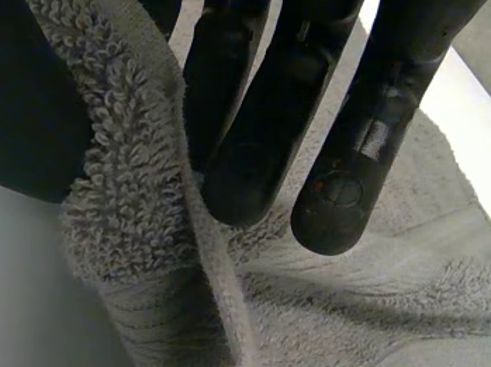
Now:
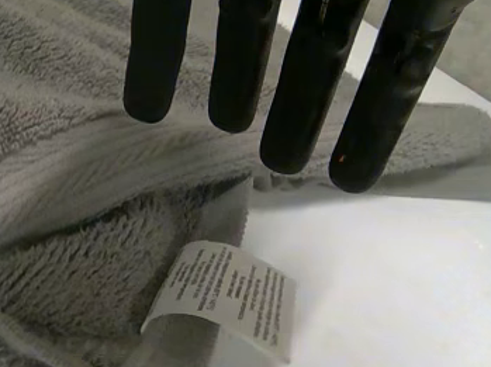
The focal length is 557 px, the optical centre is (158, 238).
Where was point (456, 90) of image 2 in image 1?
out of view
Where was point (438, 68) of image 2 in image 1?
out of view
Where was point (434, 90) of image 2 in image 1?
out of view
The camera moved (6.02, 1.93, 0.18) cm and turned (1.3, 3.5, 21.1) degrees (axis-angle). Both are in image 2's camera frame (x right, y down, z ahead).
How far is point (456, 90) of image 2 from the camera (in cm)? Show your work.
Same point in image 1: out of view, so can't triangulate
Depth by eye ≈ 56.9 cm
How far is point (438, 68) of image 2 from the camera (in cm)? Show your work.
Same point in image 1: out of view, so can't triangulate
Depth by eye ≈ 59.9 cm
